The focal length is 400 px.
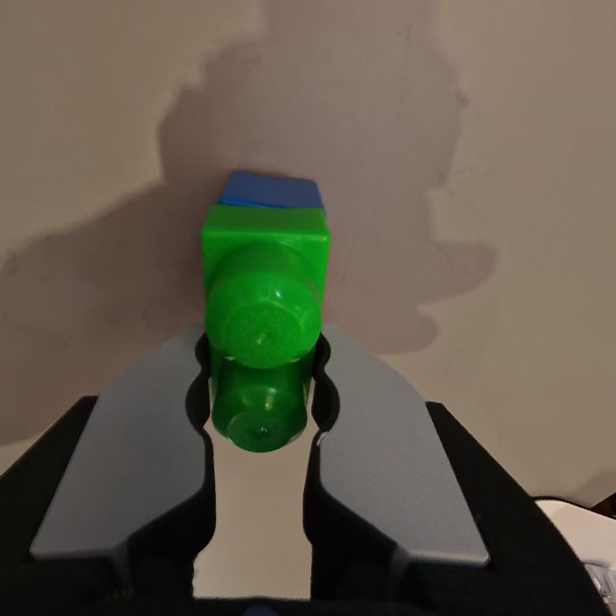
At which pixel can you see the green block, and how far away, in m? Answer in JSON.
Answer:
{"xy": [264, 273], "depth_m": 0.086}

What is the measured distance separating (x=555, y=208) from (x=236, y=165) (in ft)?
0.40

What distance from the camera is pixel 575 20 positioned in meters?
0.14

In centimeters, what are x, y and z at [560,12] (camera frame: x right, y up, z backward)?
(7.2, 8.5, -14.0)

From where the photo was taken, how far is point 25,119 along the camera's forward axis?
0.447ft

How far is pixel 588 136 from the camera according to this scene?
0.518 feet

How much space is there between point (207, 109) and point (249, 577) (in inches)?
12.81

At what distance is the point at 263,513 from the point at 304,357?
19.2 centimetres

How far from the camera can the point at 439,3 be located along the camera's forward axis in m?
0.14

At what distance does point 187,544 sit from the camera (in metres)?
0.06

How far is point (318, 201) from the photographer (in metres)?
0.13

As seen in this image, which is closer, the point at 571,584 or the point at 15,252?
the point at 571,584

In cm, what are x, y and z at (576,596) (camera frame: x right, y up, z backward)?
(3.8, -4.2, -5.7)

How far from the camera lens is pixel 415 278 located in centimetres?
17.9

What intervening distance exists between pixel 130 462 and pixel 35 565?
22 millimetres

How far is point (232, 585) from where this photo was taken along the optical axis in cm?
30.2
